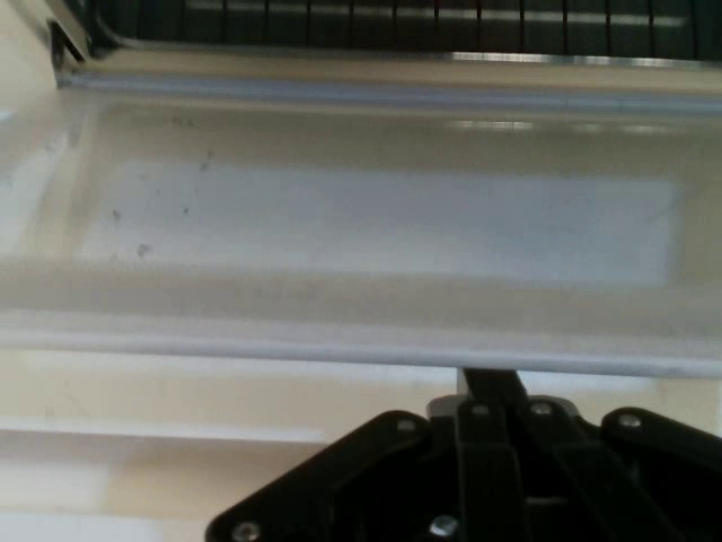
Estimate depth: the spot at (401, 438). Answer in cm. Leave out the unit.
12.7
